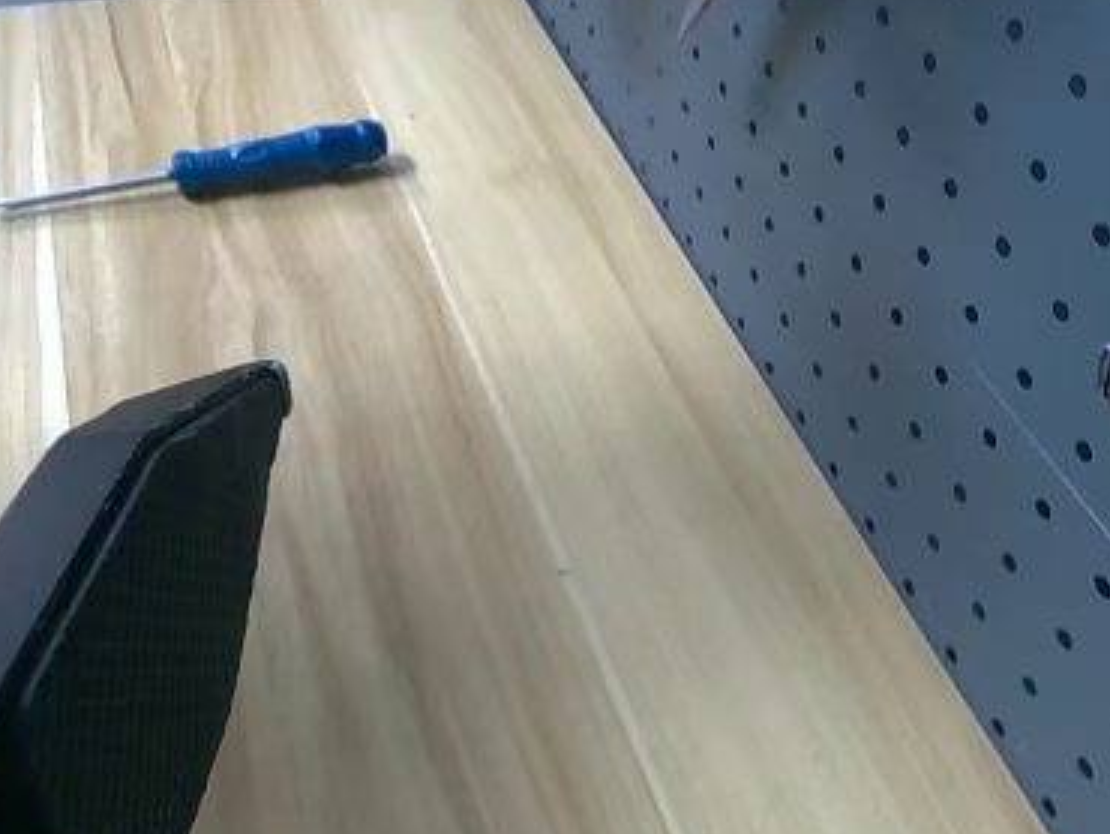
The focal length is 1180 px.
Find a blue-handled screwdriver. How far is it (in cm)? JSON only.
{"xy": [301, 157], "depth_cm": 47.8}
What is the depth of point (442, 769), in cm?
30.6
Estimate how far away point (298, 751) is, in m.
0.30
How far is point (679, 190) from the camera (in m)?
0.48
